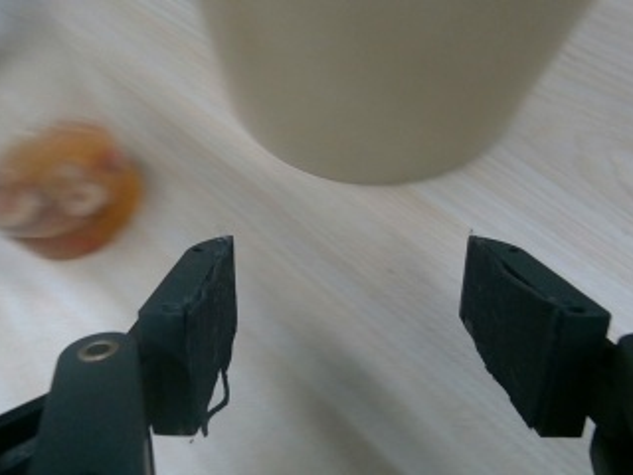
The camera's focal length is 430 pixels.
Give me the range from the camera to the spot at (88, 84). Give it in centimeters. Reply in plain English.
Relative to the camera, the spot at (88, 84) sits at a depth of 19.5 cm.
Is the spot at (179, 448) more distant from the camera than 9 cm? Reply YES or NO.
YES.
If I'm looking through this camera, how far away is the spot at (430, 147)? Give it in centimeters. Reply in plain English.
From the lens, the spot at (430, 147) is about 15.2 cm away.
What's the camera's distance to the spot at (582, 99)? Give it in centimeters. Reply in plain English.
Looking through the camera, the spot at (582, 99) is about 18.7 cm away.
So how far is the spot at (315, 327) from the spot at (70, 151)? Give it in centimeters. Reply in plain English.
The distance of the spot at (315, 327) from the spot at (70, 151) is about 12.0 cm.
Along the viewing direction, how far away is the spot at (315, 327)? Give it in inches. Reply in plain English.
Seen from the camera, the spot at (315, 327) lies at a depth of 5.6 in.
